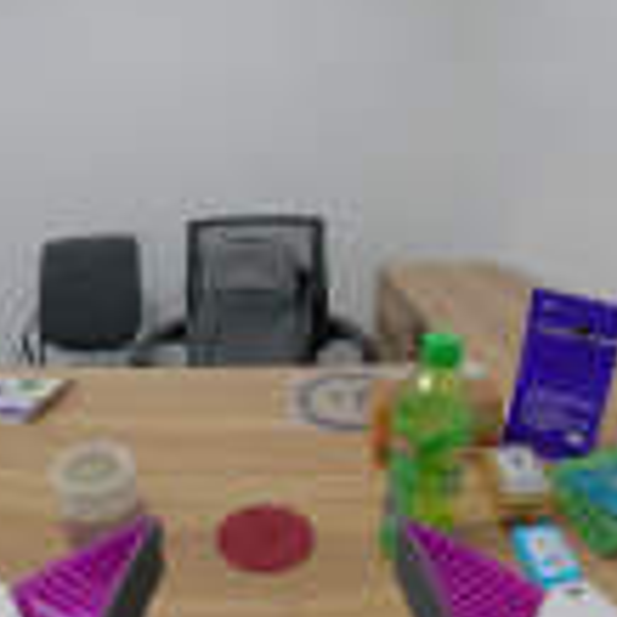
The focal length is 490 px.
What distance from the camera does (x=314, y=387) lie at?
0.723m

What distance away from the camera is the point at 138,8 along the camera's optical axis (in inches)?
58.44

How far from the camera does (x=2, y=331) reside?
70.79 inches

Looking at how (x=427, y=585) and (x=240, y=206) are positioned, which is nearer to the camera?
(x=427, y=585)

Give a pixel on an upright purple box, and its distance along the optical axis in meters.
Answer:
(568, 382), 0.509 meters

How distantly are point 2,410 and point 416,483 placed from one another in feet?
1.913

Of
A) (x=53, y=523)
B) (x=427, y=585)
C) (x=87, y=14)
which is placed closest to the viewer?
(x=427, y=585)

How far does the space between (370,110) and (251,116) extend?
42.4cm

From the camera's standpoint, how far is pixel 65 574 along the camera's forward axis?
9.4cm

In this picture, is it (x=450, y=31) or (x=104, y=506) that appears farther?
(x=450, y=31)

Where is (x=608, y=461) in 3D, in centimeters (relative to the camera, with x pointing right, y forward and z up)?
(34.2, 46.2, -16.6)

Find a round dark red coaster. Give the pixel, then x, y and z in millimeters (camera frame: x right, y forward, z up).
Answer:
[263, 540], at (-39, 411, -209)

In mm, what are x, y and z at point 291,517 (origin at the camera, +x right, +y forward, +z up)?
(-14, 441, -198)

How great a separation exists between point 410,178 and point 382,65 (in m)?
0.434

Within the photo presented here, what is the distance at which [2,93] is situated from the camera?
151.6 centimetres

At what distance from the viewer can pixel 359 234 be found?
180.3 cm

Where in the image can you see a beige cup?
[99,489]

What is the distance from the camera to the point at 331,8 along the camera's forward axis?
1549 mm

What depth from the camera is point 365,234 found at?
1.805m

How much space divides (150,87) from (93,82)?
22.3 centimetres

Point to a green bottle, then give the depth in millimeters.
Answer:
(438, 421), 340 millimeters
